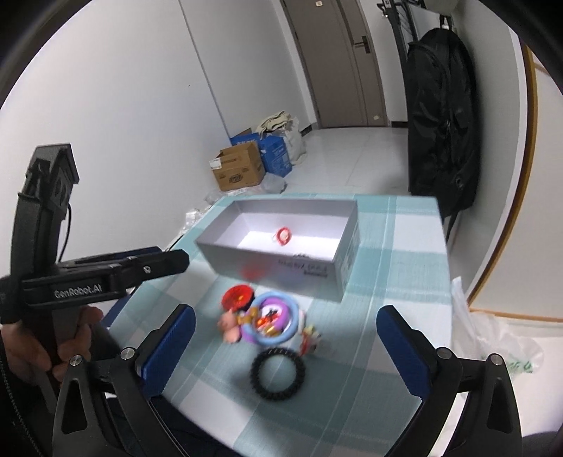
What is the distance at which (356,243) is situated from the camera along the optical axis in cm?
24.7

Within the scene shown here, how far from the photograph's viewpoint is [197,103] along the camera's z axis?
3.438 feet

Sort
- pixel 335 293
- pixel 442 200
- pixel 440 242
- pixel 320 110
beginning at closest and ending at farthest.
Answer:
pixel 335 293 → pixel 440 242 → pixel 442 200 → pixel 320 110

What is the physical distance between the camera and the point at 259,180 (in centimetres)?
121.4

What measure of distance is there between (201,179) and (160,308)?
111.2cm

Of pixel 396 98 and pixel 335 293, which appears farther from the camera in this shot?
pixel 396 98

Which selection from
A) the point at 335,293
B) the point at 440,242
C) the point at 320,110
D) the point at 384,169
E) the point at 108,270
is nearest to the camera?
the point at 108,270

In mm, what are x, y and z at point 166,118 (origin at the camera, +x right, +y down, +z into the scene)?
(-657, -685, 905)

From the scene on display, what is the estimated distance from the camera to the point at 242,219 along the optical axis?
333 millimetres

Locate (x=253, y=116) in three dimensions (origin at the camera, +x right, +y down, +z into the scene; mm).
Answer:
(-269, -1013, 1510)

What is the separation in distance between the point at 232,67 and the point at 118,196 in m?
1.225

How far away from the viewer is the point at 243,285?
25.9 centimetres

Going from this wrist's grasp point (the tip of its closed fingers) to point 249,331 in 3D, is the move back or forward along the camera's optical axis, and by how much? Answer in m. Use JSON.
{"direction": "forward", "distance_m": 0.057}

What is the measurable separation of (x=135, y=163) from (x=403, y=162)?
1643mm

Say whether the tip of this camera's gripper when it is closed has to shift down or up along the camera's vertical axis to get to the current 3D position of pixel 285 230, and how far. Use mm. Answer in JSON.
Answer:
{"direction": "up", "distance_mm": 55}

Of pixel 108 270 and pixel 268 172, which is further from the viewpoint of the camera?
pixel 268 172

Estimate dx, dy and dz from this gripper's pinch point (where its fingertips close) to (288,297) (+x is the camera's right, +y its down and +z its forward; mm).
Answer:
(0, 19, 88)

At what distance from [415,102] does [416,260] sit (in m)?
0.340

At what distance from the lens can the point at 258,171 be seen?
47.28 inches

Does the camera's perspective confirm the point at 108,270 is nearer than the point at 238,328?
Yes

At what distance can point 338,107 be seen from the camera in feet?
6.861

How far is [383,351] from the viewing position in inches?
6.26

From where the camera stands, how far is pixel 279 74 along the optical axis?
166.6 cm

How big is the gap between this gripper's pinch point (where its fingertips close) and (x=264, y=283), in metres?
0.123

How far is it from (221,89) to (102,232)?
1.171 m

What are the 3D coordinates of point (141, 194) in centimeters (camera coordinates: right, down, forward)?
(-73.7, -24.9, 89.6)

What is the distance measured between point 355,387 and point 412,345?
110 millimetres
